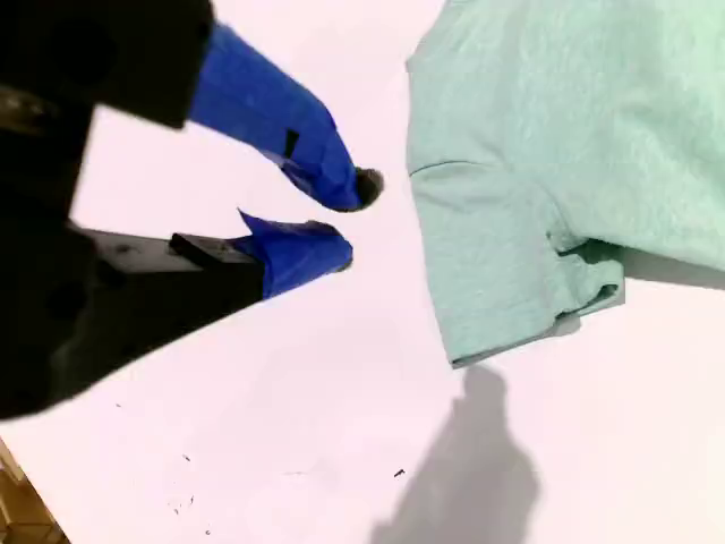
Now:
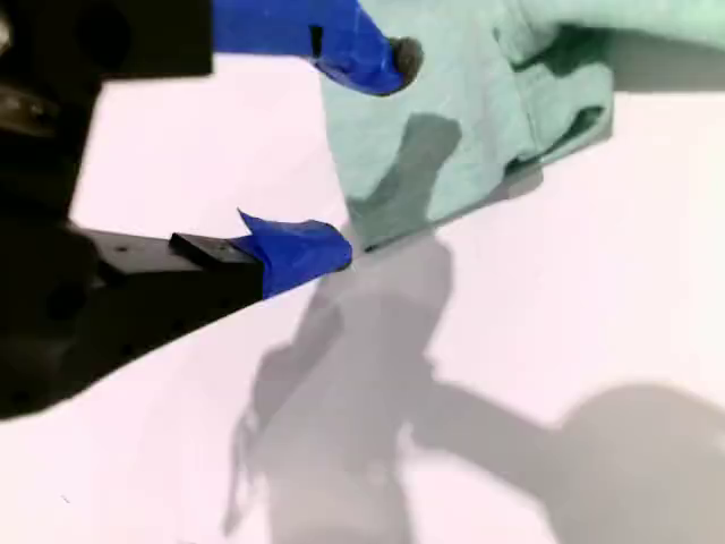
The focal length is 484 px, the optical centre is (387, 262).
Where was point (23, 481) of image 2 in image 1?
[123, 442]
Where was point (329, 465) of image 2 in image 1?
[395, 388]
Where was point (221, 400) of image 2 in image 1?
[312, 355]
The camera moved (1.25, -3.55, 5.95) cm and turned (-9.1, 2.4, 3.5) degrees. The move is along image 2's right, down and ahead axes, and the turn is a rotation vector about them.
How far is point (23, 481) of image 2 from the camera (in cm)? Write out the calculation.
Same point in image 1: (123, 442)
Lens distortion: too large to triangulate
Depth ≈ 23.3 cm
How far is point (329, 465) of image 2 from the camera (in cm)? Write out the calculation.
Same point in image 1: (395, 388)
Lens distortion: too large to triangulate
Depth ≈ 12.7 cm
